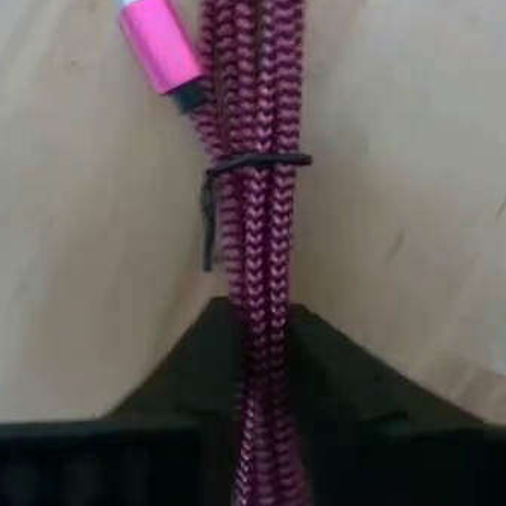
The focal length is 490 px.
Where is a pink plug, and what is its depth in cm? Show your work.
Location: (150, 23)
Opposite edges: (132, 49), (182, 26)
Apparent size = √((182 - 132)² + (49 - 26)²) = 55 px
Physical size ≈ 1.0 cm
Distance = focal length · physical size / apparent size = 490 · 1.0 / 55 = 8.9 cm
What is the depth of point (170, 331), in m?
0.110
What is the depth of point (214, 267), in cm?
10.8
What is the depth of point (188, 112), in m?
0.095
